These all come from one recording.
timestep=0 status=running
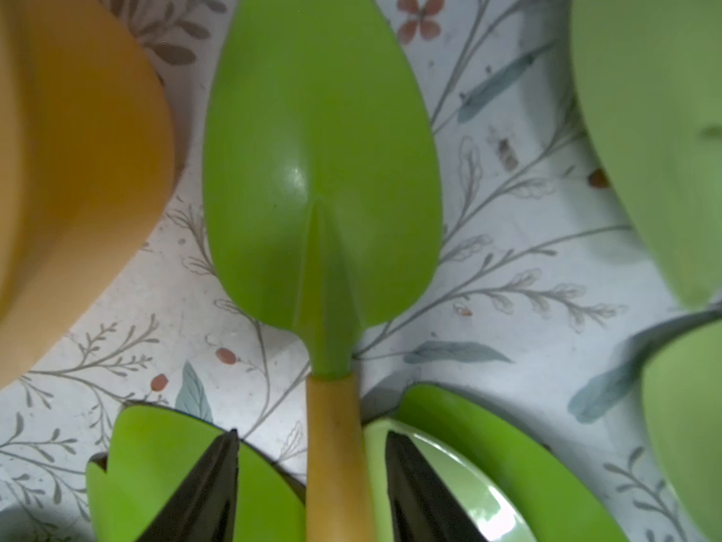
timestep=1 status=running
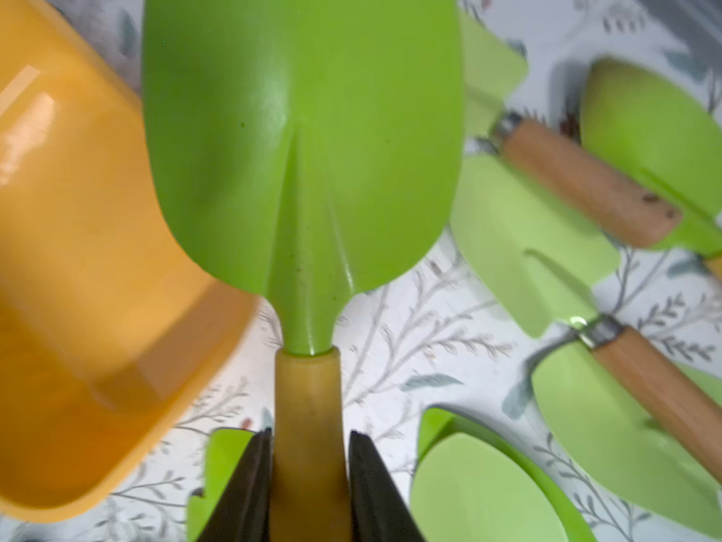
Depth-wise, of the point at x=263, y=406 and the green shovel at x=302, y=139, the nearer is the green shovel at x=302, y=139.
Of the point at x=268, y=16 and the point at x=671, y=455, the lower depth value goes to the point at x=268, y=16.
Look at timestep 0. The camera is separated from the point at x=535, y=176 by 10.5 cm.
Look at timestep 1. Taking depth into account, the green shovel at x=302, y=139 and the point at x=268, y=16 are 2.2 cm apart.
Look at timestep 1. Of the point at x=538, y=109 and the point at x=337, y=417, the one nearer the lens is the point at x=337, y=417.
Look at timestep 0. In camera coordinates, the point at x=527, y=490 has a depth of 11.4 cm.
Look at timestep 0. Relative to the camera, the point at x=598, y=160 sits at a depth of 10.5 cm.
